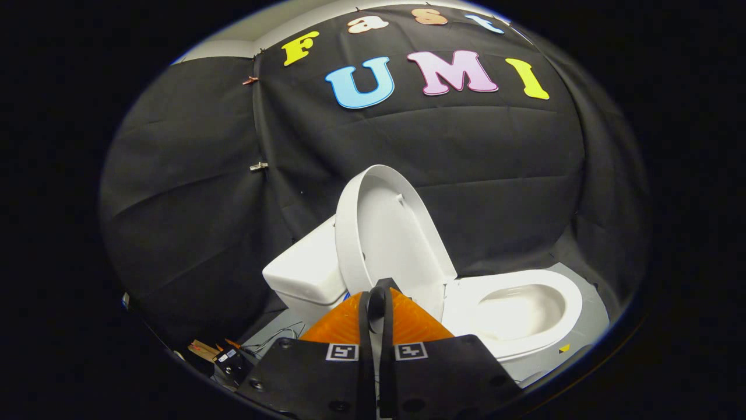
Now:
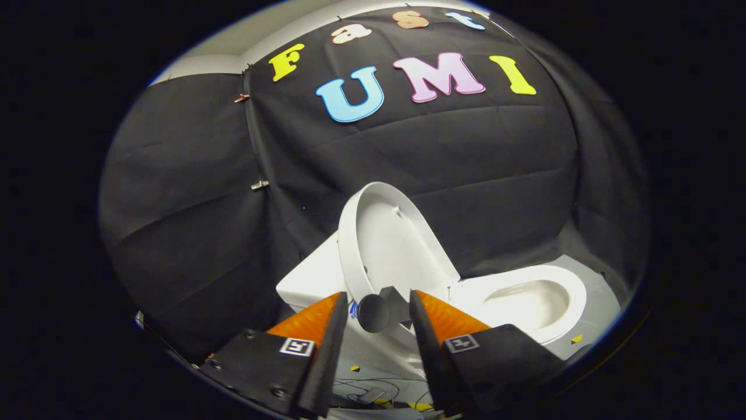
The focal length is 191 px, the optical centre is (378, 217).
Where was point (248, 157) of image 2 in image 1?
[250, 138]
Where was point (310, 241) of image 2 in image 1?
[303, 226]
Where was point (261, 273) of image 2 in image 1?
[250, 257]
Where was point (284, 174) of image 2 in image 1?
[284, 156]
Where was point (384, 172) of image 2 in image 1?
[387, 162]
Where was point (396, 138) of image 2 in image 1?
[402, 128]
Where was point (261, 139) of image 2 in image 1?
[265, 121]
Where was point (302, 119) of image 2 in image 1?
[309, 103]
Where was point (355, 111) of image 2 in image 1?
[364, 98]
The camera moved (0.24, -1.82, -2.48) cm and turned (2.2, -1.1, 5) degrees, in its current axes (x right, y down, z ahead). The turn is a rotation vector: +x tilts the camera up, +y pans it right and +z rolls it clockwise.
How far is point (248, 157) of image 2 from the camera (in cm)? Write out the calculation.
Same point in image 1: (250, 138)
Lens distortion: too large to triangulate
Depth: about 93.1 cm
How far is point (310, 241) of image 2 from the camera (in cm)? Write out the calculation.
Same point in image 1: (303, 226)
Lens distortion: small
Corrected for the turn = (303, 226) rotated by (-2.2, 1.1, -5) degrees = (308, 240)
Parallax in x = 308 - 310 = -2 px, too small to triangulate
Depth: about 114.6 cm
